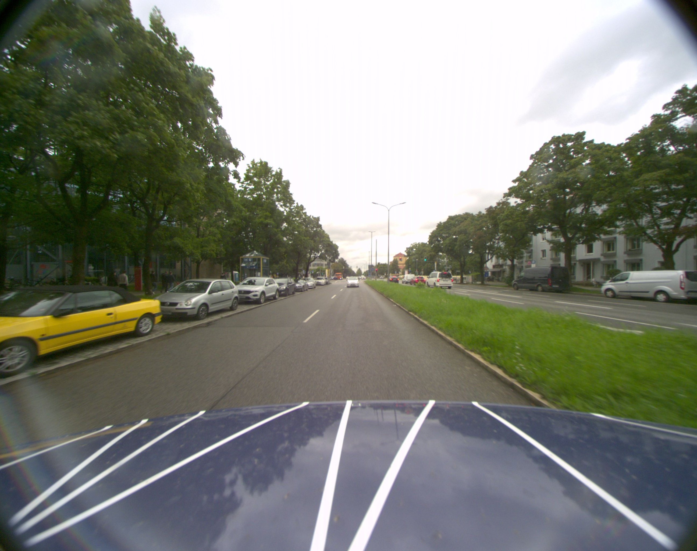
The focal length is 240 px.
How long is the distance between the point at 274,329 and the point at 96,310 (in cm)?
412

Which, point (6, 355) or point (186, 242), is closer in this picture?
point (6, 355)

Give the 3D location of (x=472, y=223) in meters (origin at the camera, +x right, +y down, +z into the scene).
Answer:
(21.06, -9.49, 42.19)

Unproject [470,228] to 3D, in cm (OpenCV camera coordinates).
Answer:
(1909, -792, 3884)

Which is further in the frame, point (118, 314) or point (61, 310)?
point (118, 314)

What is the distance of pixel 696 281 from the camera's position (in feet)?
45.7

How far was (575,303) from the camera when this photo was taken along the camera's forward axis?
46.0 ft

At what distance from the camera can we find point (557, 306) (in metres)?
12.5

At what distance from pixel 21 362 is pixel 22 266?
26.7 meters

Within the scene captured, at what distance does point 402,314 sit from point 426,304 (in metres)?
1.08

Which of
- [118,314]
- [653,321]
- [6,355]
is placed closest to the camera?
[6,355]

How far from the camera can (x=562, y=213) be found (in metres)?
24.4

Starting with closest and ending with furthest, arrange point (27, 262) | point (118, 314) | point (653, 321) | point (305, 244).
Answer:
point (118, 314)
point (653, 321)
point (27, 262)
point (305, 244)

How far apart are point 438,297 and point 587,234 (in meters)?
22.3

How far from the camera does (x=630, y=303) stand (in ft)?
47.6

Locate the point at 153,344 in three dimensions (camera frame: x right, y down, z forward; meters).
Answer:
(-5.09, 1.72, 6.35)

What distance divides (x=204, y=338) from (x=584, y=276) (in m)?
43.8

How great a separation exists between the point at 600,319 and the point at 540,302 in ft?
21.1

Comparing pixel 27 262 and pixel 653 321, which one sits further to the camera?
pixel 27 262

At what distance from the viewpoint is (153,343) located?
6.36 metres

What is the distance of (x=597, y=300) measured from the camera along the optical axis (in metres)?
16.2

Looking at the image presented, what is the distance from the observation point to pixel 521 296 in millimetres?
18157

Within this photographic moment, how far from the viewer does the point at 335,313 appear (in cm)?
1087
